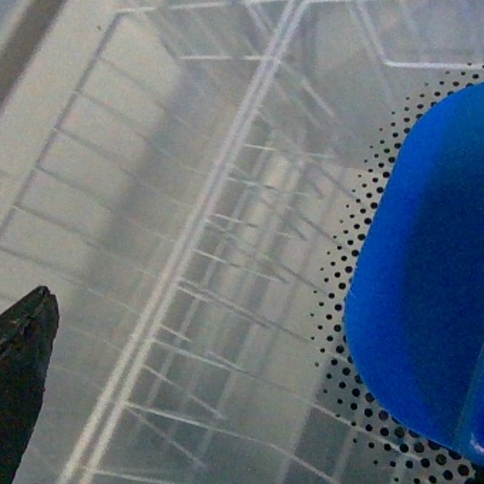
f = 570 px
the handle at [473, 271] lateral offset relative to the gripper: right by 3.8 cm
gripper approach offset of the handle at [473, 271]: 0.9 cm
